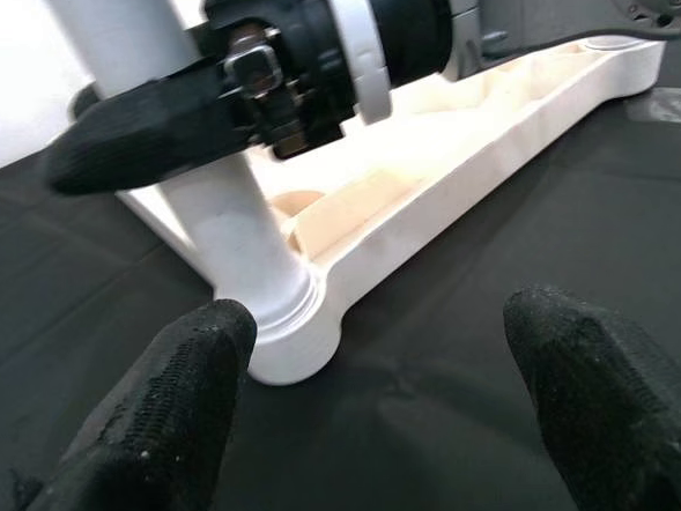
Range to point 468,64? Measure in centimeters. 16 centimeters
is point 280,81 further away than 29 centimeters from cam no
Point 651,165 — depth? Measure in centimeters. 29 centimeters
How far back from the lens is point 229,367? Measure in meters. 0.08 meters
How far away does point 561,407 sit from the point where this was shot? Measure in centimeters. 8 centimeters
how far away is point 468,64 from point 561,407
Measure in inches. 5 inches
